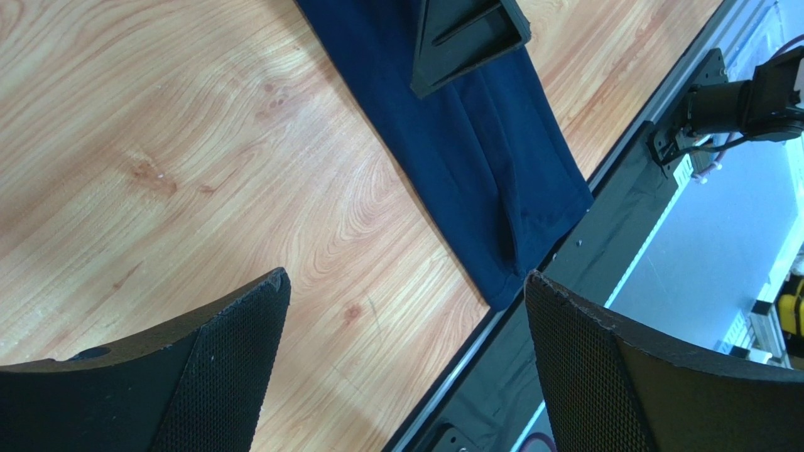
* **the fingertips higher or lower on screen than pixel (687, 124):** Lower.
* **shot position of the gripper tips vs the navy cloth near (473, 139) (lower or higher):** Lower.
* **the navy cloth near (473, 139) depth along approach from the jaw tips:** 20.7 centimeters.
